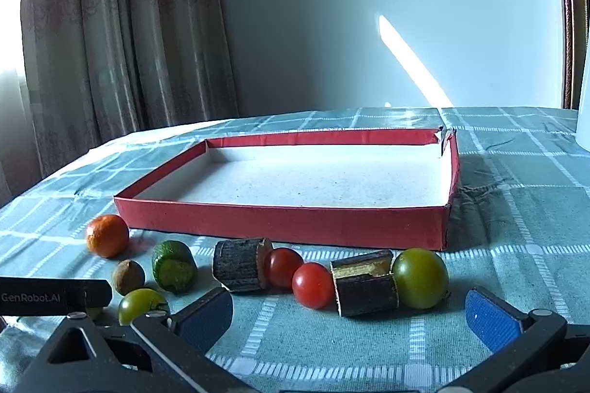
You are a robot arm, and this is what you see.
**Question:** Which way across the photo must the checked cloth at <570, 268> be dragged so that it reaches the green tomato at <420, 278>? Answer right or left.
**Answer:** left

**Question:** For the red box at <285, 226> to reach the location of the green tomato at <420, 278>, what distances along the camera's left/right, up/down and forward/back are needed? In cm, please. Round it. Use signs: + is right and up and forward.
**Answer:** (9, -2, -8)

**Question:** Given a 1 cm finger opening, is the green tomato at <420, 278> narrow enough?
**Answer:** No.

